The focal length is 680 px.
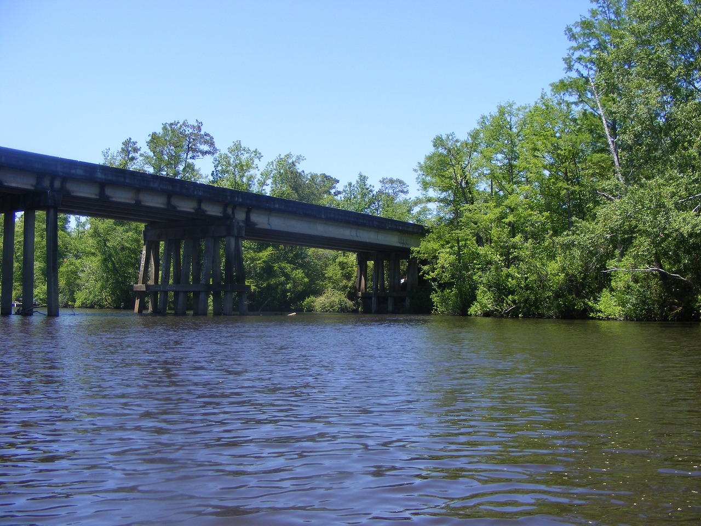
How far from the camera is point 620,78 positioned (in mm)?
35906

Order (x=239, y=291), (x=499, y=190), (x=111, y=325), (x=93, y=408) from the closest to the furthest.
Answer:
(x=93, y=408) → (x=111, y=325) → (x=239, y=291) → (x=499, y=190)

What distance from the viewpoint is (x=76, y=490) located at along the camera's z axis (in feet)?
16.2

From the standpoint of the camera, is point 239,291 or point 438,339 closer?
point 438,339

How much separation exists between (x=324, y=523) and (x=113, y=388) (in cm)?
670

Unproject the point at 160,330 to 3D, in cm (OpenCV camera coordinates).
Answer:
(-732, 259, 2611)

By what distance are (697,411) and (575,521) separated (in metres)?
4.91

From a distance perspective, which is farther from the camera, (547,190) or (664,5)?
(547,190)

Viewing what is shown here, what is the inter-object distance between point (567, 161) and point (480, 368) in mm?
35345

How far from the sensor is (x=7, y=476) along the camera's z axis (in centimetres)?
532

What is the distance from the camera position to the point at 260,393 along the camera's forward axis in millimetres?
9781

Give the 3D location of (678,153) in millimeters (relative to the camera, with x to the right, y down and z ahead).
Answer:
(15476, -5150, 31906)

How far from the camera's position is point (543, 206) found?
4722 centimetres

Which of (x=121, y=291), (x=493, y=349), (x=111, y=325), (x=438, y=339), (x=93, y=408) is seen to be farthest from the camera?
(x=121, y=291)

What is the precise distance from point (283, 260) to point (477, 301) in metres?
31.5

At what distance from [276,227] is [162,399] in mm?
39542

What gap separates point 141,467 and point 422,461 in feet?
7.71

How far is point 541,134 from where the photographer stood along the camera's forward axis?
151 ft

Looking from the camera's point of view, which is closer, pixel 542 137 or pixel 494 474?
pixel 494 474

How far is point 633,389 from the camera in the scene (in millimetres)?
10172

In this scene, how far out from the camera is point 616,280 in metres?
37.9

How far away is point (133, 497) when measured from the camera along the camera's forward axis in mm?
4750

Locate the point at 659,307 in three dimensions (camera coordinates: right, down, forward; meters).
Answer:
(16.06, 2.29, 35.16)
